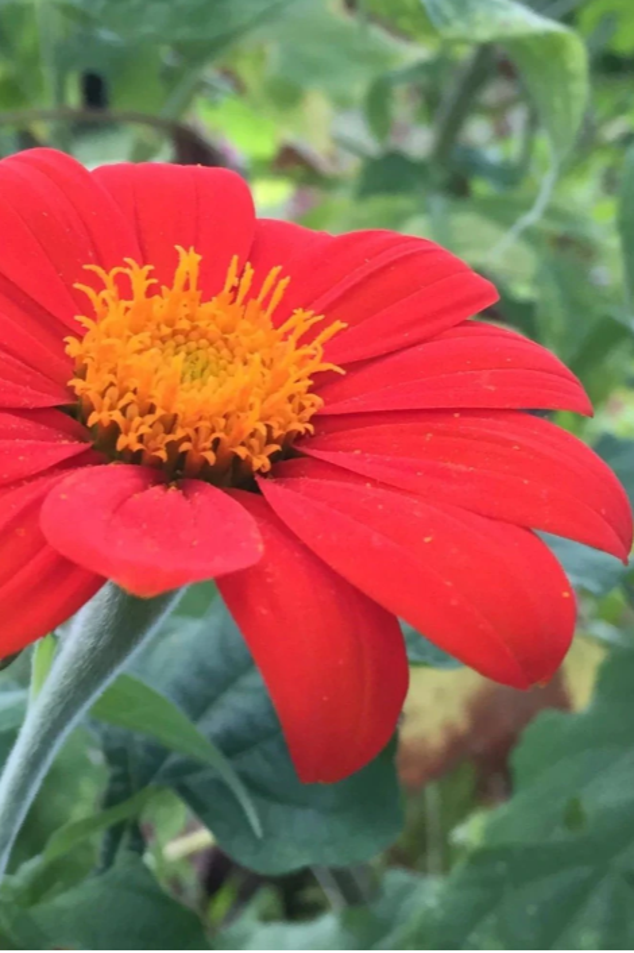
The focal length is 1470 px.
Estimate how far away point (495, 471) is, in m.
0.124
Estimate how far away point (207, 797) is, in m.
0.157
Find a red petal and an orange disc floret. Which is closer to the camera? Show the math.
Red petal: at (439, 570), depth ≈ 11.3 cm
Orange disc floret: at (196, 370), depth ≈ 13.8 cm
Compare the depths: 11.3 < 13.8
Closer to the camera: red petal
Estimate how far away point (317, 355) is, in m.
0.140
